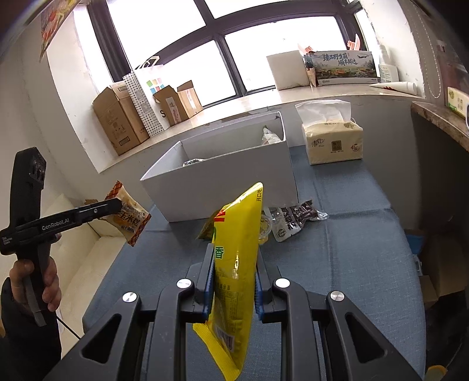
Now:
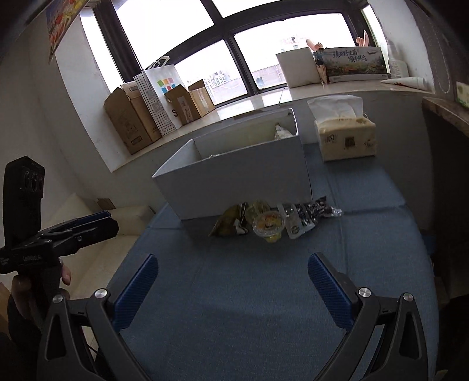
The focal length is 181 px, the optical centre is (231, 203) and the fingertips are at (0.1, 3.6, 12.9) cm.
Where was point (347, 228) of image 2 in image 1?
[332, 231]
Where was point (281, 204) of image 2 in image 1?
[268, 207]
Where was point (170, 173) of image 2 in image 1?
[158, 177]
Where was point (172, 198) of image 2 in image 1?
[159, 201]
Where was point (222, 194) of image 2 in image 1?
[209, 198]
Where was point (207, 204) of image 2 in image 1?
[195, 207]
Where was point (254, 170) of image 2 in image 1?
[241, 174]
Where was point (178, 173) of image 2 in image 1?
[166, 176]
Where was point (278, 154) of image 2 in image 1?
[265, 159]
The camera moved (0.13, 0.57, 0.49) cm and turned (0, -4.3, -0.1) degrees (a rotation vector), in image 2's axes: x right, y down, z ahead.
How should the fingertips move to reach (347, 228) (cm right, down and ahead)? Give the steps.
Same point in image 1: (332, 231)
Lens distortion: too large to triangulate
Depth by eye ≈ 21.3 cm
Right of the camera ≈ 16.2 cm
Down from the camera ≈ 3.5 cm
Offset = (right, down, depth) - fingertips = (16.2, 3.5, 21.3) - (0.1, 3.6, 12.9) = (16.1, -0.1, 8.4) cm
Would closing now pinch that exact spot? no
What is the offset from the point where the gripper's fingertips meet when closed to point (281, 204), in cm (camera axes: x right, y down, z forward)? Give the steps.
Same point in image 1: (268, 207)
Lens distortion: small
With the camera's turn undone = (268, 207) rotated by (0, 4.3, 0.1) degrees = (282, 207)
Shift in y = 207 - 204 = 3 px, too small to triangulate
Depth by eye ≈ 29.5 cm
Right of the camera ≈ 8.5 cm
Down from the camera ≈ 0.2 cm
Offset = (right, down, depth) - fingertips = (8.5, 0.2, 29.5) - (0.1, 3.6, 12.9) = (8.4, -3.4, 16.6) cm
Would closing now pinch that exact spot? no
